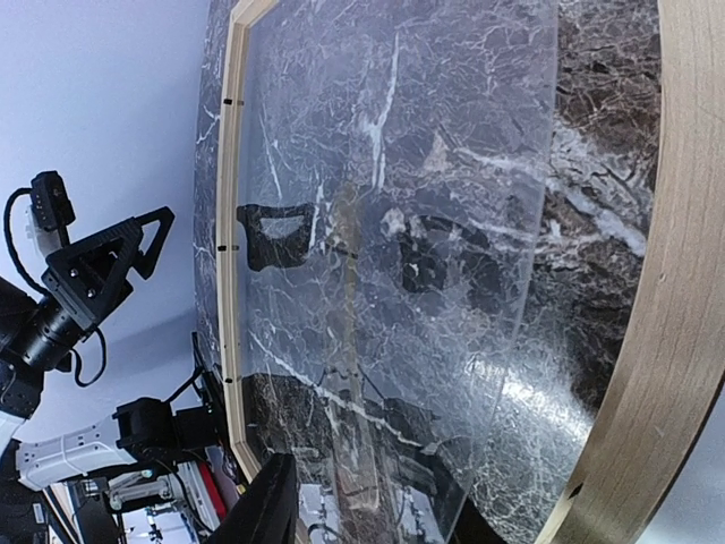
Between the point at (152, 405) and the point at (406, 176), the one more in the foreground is the point at (406, 176).
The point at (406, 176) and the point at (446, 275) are 4 centimetres apart.
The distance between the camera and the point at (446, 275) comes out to 14 centimetres.
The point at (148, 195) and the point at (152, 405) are 33 centimetres apart.
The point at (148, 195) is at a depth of 56 centimetres.
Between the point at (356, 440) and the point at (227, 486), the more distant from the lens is the point at (227, 486).
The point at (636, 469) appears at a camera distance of 8 centimetres.
